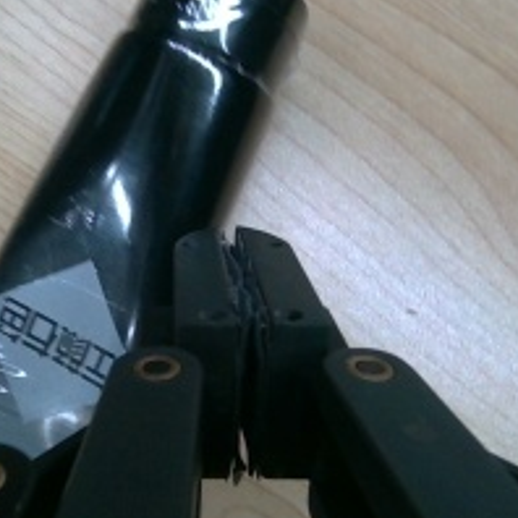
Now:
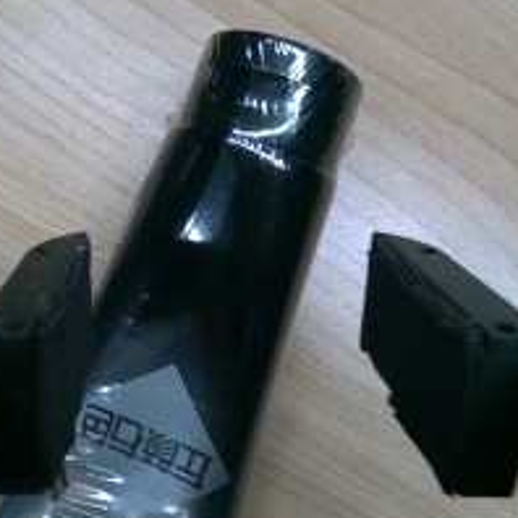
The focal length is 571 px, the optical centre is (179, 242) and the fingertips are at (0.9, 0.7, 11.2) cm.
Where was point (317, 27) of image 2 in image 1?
out of view
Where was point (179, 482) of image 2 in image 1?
[86, 383]
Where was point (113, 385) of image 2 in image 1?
[32, 280]
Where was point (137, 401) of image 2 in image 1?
[53, 297]
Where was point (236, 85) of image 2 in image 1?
out of view
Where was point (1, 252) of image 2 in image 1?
out of view
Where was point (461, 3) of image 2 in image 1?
out of view
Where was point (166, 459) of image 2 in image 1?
[76, 359]
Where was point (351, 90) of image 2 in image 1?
[294, 7]
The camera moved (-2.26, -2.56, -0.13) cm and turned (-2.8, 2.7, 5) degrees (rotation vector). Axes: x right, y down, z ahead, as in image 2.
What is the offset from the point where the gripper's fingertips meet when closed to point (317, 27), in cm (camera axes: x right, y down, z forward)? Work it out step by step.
Same point in image 1: out of view, so can't triangulate
Estimated depth ≈ 15.5 cm
Right of the camera = (x - centre x) · depth / focal length = (317 - 179) · 15.5 / 571 = 3.7 cm
Down from the camera = (y - centre y) · depth / focal length = (27 - 242) · 15.5 / 571 = -5.8 cm
From the fingertips = (right, down, depth) - fingertips = (3.7, -5.8, 15.5) - (0.9, 0.7, 11.2) = (2.8, -6.5, 4.3) cm
Between the fingers? no
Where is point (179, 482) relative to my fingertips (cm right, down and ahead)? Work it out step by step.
Same point in image 1: (86, 383)
Lens distortion: small
Without the rotation = (86, 383) rotated by (2.8, -2.7, -5) degrees = (71, 363)
Shift in y = 363 - 482 = -119 px
Pixels from centre = 363 - 242 = 121 px
Depth = (focal length · move down - pixels from centre · move ahead) / shift = (571 · (-2.56) - 121 · (-0.13)) / (-119) = (-1461.76 - (-15.73)) / (-119) = -1446.03 / (-119) = 12.2 cm
Right of the camera = (x - centre x) · depth / focal length = (179 - 179) · 12.2 / 571 = 0.0 cm
Down from the camera = (y - centre y) · depth / focal length = (482 - 242) · 12.2 / 571 = 5.1 cm
From the fingertips = (right, down, depth) - fingertips = (0.0, 5.1, 12.2) - (0.9, 0.7, 11.2) = (-0.9, 4.4, 1.0) cm
Between the fingers? no
